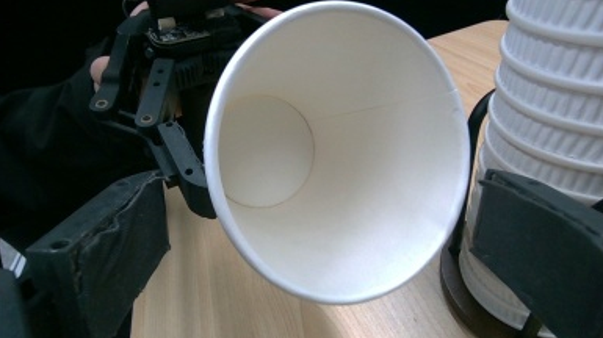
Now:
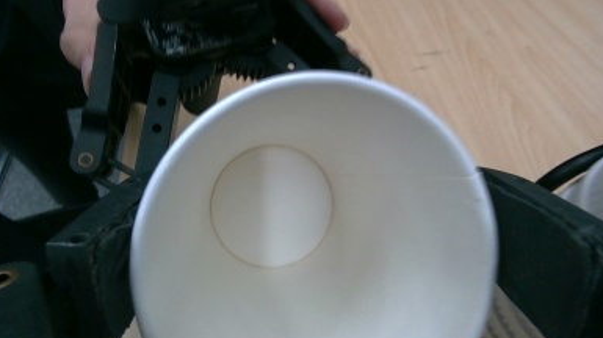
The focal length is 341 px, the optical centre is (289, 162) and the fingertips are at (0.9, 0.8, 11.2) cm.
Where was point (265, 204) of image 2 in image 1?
[258, 154]
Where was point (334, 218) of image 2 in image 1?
[315, 159]
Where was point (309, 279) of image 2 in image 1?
[302, 209]
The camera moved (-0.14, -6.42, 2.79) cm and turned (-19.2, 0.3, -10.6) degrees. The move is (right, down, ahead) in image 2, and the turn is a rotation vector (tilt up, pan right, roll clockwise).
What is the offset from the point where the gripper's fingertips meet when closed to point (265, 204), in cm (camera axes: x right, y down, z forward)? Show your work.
Same point in image 1: (258, 154)
Lens distortion: small
Without the rotation = (258, 154) rotated by (19.2, -0.3, 10.6) degrees = (267, 28)
Parallax in y = 28 - 204 = -176 px
Pixels from centre = 28 - 162 = -134 px
Depth = (focal length * move down - pixels from centre * move ahead) / parallax = (341 * (-6.42) - (-134) * 2.79) / (-176) = (-2189.22 - (-373.86)) / (-176) = -1815.36 / (-176) = 10.3 cm
Right of the camera = (x - centre x) * depth / focal length = (265 - 289) * 10.3 / 341 = -0.7 cm
Down from the camera = (y - centre y) * depth / focal length = (204 - 162) * 10.3 / 341 = 1.3 cm
From the fingertips = (right, down, depth) - fingertips = (-0.7, 1.3, 10.3) - (0.9, 0.8, 11.2) = (-1.6, 0.5, -0.9) cm
Between the fingers? yes
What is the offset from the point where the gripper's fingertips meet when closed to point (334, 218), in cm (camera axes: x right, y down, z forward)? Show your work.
Same point in image 1: (315, 159)
Lens distortion: small
Without the rotation = (315, 159) rotated by (19.2, -0.3, 10.6) degrees = (326, 46)
Parallax in y = 46 - 218 = -172 px
Pixels from centre = 46 - 162 = -116 px
Depth = (focal length * move down - pixels from centre * move ahead) / parallax = (341 * (-6.42) - (-116) * 2.79) / (-172) = (-2189.22 - (-323.64)) / (-172) = -1865.58 / (-172) = 10.8 cm
Right of the camera = (x - centre x) * depth / focal length = (334 - 289) * 10.8 / 341 = 1.4 cm
Down from the camera = (y - centre y) * depth / focal length = (218 - 162) * 10.8 / 341 = 1.8 cm
From the fingertips = (right, down, depth) - fingertips = (1.4, 1.8, 10.8) - (0.9, 0.8, 11.2) = (0.5, 1.0, -0.4) cm
Between the fingers? yes
